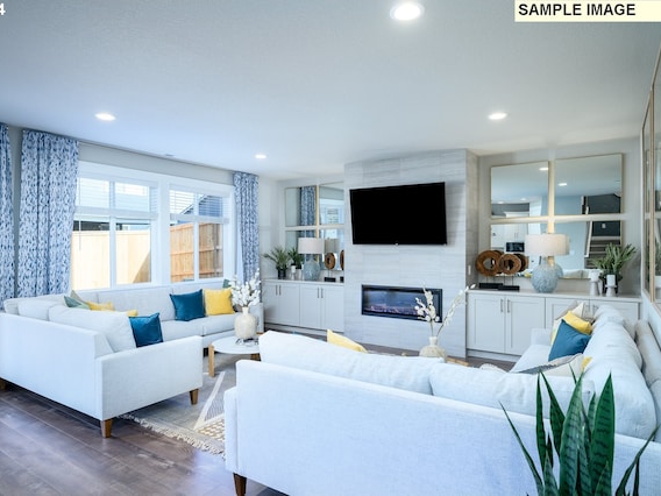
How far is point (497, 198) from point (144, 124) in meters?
4.30

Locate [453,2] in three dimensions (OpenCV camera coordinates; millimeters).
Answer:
(597, -1193, 2030)

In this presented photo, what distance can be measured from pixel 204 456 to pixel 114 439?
75 centimetres

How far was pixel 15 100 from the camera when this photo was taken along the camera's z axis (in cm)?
336

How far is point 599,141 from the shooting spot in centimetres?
484

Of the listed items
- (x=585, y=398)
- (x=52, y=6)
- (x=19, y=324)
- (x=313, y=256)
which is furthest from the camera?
(x=313, y=256)

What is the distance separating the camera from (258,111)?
12.0 feet

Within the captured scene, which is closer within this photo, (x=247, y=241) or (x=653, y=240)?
(x=653, y=240)

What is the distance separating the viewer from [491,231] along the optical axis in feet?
18.2

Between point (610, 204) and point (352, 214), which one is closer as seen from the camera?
point (610, 204)

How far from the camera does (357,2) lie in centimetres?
203

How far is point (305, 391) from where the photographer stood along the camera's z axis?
1.94 m

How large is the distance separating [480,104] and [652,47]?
1192mm

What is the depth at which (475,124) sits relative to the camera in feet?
13.3

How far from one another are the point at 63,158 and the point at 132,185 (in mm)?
987

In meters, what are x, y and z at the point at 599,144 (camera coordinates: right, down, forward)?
(3.13, -1.20, 4.87)

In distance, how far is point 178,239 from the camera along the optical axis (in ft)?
19.7

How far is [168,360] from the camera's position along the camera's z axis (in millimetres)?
3325

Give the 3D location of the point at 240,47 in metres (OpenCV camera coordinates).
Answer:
(-0.54, -1.20, 2.48)

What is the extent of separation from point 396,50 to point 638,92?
2.12 meters

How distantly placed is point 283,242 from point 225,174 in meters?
1.65

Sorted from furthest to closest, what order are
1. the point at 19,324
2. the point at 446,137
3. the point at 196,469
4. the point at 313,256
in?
1. the point at 313,256
2. the point at 446,137
3. the point at 19,324
4. the point at 196,469

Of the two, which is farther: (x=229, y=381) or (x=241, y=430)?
(x=229, y=381)
